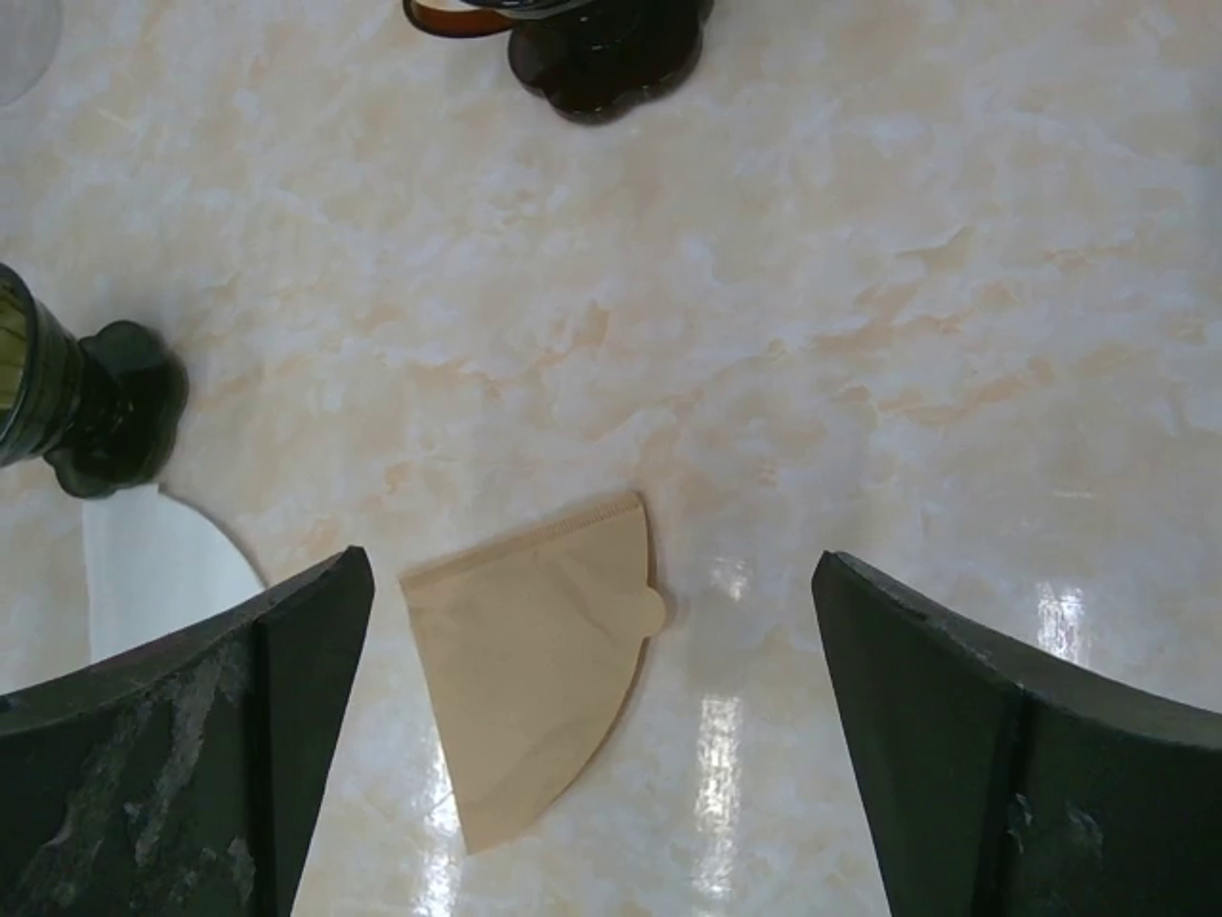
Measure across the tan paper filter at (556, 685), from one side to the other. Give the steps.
True span ≈ 9.7 cm
Edge pixels: (519, 533), (578, 773)
Span in pixels = √((578 − 519)² + (773 − 533)²) = 247 px
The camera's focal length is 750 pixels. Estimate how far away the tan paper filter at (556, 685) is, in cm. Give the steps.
Distance from the camera = focal length × true span / span in pixels = 750 × 9.7 / 247 = 29.5 cm
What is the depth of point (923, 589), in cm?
26.2
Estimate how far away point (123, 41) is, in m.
0.458
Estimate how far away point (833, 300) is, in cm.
28.9
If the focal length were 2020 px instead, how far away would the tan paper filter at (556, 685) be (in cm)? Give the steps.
Distance from the camera = focal length × true span / span in pixels = 2020 × 9.7 / 247 = 79.3 cm
